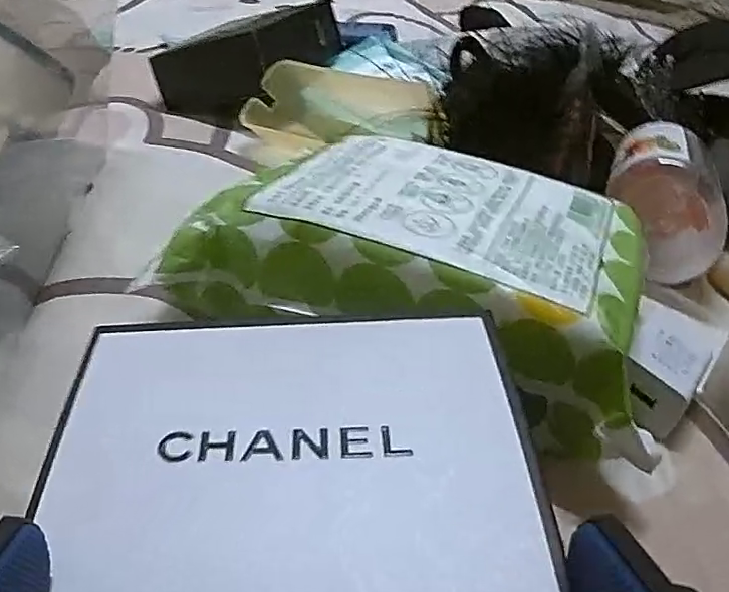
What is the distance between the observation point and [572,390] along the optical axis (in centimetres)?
17.8

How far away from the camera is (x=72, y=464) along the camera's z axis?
0.127m

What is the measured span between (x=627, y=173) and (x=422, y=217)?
0.136m

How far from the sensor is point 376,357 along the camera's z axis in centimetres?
15.6

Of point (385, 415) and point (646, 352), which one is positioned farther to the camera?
point (646, 352)

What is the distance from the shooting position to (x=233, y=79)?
1.256 feet

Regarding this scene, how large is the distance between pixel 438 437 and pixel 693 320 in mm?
210

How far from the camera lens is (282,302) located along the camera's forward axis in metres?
0.208

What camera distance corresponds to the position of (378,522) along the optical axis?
0.387ft

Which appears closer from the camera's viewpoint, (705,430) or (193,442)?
(193,442)

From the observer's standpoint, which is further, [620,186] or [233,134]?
[233,134]

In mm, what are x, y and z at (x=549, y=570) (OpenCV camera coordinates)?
(37, 52, 108)

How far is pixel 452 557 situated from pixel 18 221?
0.750ft

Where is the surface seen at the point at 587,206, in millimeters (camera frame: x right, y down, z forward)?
(90, -37, 237)

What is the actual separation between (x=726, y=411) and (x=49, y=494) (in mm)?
240

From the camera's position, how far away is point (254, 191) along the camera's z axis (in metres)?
0.220

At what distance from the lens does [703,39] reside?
1.389 ft

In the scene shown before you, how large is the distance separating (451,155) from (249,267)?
0.104 metres

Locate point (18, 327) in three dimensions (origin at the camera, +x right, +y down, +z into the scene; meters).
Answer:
(-0.141, 0.011, 0.224)

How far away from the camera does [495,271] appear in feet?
0.610

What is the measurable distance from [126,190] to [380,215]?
184 mm

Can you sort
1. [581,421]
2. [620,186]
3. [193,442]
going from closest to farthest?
[193,442], [581,421], [620,186]

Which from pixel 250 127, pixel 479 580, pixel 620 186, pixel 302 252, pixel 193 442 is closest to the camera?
pixel 479 580
